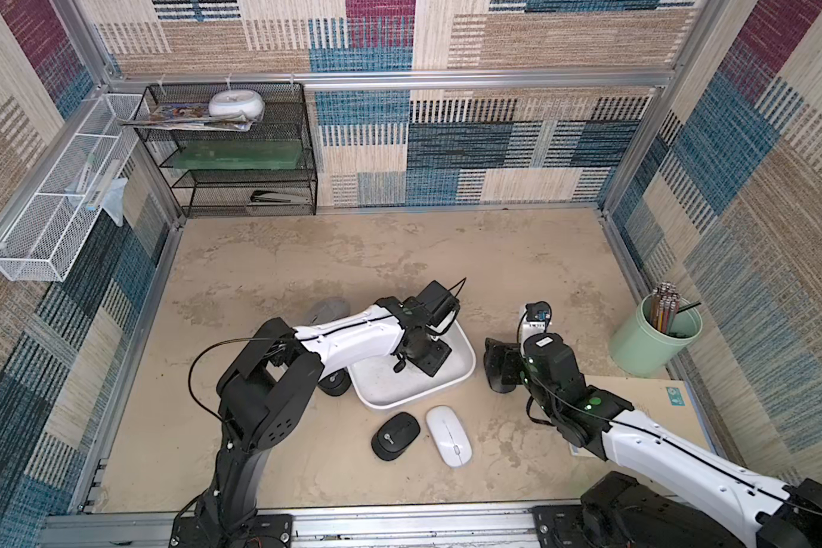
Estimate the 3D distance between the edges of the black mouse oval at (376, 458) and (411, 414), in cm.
10.3
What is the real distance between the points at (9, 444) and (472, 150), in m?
1.070
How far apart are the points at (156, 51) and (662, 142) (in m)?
1.115
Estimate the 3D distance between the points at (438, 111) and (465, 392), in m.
0.624
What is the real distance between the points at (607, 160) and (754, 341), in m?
0.540
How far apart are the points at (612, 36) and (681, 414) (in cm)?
76.2
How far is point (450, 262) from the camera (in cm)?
112.3
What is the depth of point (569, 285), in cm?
107.3
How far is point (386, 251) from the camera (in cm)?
114.5
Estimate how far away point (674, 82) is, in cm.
95.9
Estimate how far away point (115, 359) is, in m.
0.982
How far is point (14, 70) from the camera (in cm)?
71.9
